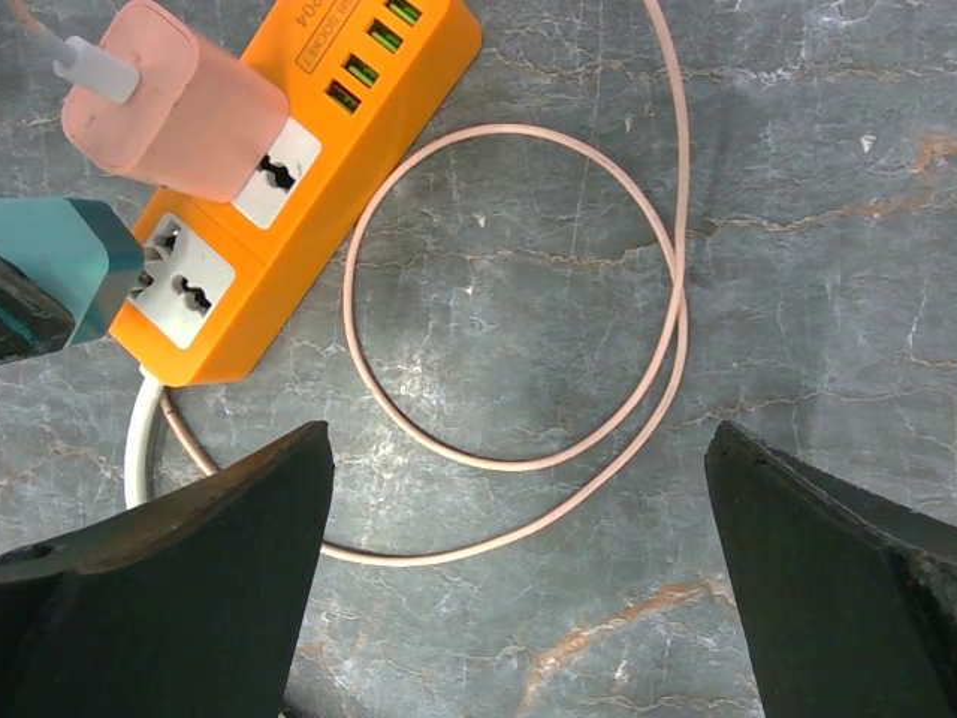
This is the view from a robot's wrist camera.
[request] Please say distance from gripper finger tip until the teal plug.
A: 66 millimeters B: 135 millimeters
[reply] B
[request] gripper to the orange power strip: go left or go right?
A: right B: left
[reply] B
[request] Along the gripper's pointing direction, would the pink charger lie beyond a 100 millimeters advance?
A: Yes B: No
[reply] B
